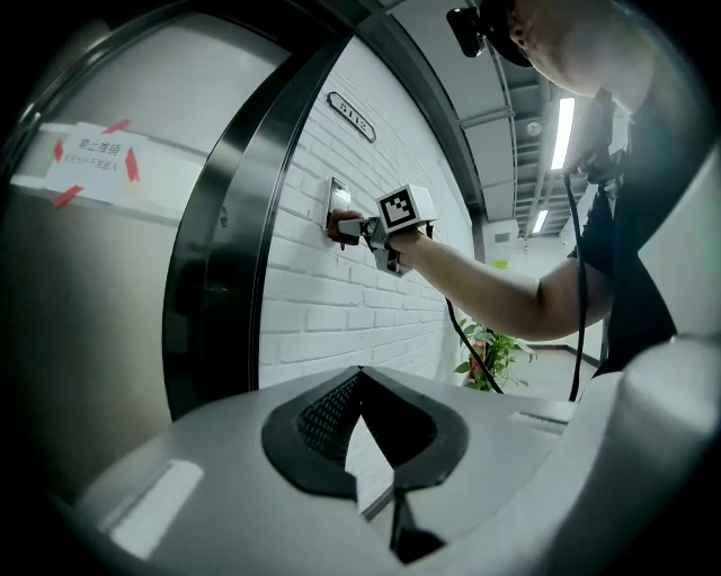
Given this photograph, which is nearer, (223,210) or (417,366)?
(223,210)

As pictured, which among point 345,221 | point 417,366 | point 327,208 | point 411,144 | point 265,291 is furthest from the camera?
point 411,144

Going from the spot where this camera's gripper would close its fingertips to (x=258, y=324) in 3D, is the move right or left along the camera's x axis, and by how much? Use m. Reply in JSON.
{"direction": "left", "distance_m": 0.187}

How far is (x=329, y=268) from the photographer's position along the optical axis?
422 mm

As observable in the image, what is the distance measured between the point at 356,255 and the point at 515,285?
1.293 ft

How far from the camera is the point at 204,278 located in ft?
0.639

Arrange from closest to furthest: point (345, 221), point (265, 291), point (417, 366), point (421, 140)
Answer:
point (265, 291)
point (345, 221)
point (417, 366)
point (421, 140)

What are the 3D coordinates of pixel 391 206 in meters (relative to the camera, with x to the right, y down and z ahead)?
(0.050, -0.134, 0.265)

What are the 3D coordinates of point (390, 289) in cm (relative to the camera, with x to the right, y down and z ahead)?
(10.9, 1.2, 63.2)

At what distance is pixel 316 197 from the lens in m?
0.392

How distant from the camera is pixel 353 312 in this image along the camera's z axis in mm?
481

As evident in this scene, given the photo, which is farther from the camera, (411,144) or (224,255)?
(411,144)

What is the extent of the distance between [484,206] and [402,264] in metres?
3.890

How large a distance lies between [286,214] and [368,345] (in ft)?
1.446

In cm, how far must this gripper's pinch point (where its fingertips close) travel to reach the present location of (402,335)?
63.4

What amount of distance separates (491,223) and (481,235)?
428mm

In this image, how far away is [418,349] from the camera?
829 millimetres

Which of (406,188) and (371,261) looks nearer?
(406,188)

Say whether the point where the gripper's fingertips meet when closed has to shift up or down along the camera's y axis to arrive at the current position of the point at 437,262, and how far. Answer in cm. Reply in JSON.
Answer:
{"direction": "up", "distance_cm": 9.4}

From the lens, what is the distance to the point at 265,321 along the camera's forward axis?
299 millimetres

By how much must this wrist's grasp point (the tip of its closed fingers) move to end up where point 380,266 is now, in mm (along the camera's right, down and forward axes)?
(31, -96, 239)

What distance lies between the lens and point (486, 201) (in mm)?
2649

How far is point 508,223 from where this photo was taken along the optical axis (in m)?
3.022

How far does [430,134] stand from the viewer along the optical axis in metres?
1.511

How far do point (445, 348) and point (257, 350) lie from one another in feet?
4.475

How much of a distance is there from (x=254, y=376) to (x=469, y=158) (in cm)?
324.9

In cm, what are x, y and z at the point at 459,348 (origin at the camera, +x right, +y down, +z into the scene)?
(112.3, 71.0, 173.5)
